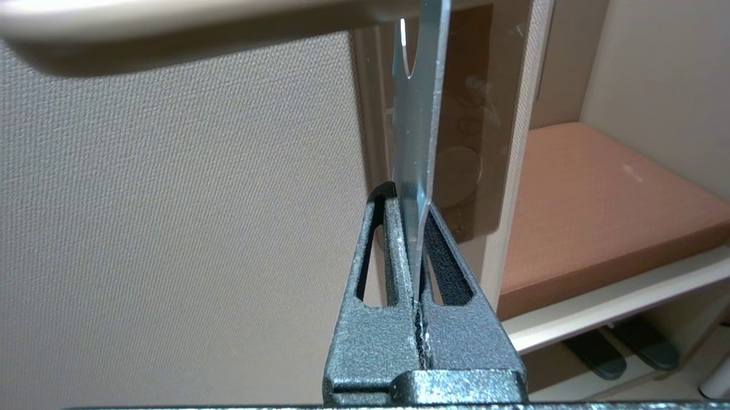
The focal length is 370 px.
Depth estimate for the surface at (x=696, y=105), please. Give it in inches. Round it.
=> around 28 inches
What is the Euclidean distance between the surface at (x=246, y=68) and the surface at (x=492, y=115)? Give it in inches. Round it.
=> around 5 inches
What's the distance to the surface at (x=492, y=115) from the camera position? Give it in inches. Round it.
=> around 7 inches
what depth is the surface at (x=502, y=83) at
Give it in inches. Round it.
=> around 7 inches
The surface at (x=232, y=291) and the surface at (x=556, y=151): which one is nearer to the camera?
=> the surface at (x=232, y=291)
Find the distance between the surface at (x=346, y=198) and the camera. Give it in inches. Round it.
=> around 8 inches
